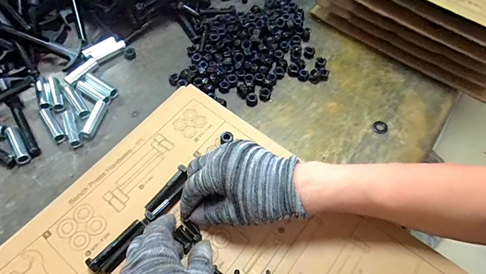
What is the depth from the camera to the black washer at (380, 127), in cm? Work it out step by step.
Opposite edges: (372, 127), (388, 127)
Physical size parallel to the image plane: about 2.1 cm
Size in pixels = 388 - 372 = 16 px
Focal length: about 320 px
Depth = focal length * physical size / size in pixels = 320 * 2.1 / 16 = 42.0 cm
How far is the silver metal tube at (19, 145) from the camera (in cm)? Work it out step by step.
Opposite edges: (8, 126), (25, 163)
Physical size parallel to the image plane: about 5.0 cm
Size in pixels = sqrt((25 - 8)^2 + (163 - 126)^2) = 41 px
Depth = focal length * physical size / size in pixels = 320 * 5.0 / 41 = 39.0 cm
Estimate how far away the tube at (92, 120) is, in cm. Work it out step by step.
Opposite edges: (103, 101), (84, 138)
Physical size parallel to the image plane: about 5.4 cm
Size in pixels = sqrt((103 - 84)^2 + (138 - 101)^2) = 42 px
Depth = focal length * physical size / size in pixels = 320 * 5.4 / 42 = 41.1 cm
